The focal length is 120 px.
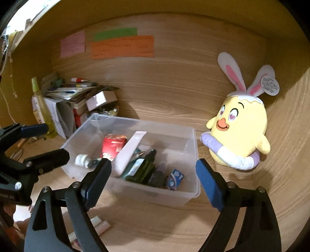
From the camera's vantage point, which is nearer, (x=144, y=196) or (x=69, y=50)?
(x=144, y=196)

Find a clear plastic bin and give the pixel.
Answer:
(155,195)

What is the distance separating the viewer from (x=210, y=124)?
32.6cm

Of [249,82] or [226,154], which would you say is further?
[249,82]

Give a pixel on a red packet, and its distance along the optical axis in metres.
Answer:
(113, 144), 0.270 metres

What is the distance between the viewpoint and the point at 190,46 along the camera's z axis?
0.24 metres

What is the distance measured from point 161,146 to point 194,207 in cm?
17.1

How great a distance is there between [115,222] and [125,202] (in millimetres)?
47

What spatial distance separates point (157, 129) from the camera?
279 millimetres

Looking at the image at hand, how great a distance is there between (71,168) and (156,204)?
6.73 inches

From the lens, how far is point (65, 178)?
8.16 inches

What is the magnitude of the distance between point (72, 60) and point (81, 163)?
380mm

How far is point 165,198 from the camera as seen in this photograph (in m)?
0.16

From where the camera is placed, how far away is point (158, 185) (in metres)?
0.19

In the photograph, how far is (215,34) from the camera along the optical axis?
0.20m

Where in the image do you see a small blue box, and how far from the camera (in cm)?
(175, 179), 21.8 cm

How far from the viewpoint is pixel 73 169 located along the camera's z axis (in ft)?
0.56

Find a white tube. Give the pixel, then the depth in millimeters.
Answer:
(131, 146), 244 millimeters

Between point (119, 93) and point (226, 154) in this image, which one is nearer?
point (226, 154)

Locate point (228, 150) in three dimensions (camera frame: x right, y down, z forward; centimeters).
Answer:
(14.4, 4.2, 19.3)

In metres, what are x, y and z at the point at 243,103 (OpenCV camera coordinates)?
(0.185, -0.052, 0.188)

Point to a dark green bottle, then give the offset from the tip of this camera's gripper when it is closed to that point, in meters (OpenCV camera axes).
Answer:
[139, 168], offset (-0.024, 0.035, 0.076)
